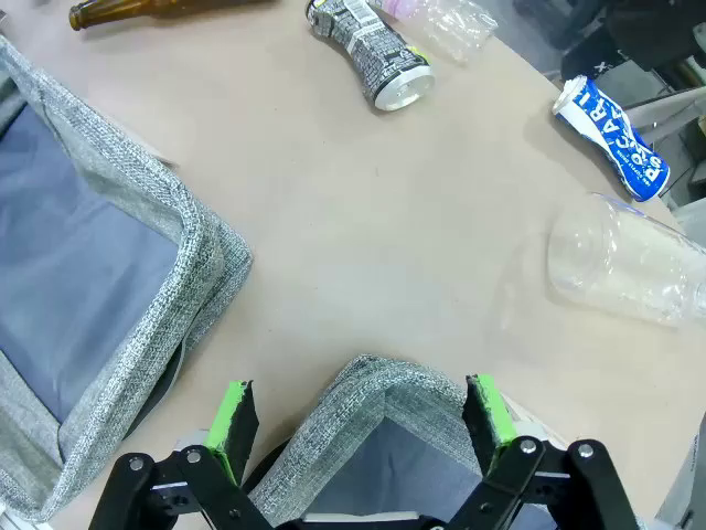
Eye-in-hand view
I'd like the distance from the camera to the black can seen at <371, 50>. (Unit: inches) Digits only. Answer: 10.2
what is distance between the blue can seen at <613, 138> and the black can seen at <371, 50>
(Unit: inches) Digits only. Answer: 9.1
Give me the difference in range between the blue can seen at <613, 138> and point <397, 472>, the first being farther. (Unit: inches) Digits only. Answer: 1.8
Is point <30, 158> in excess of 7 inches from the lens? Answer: yes
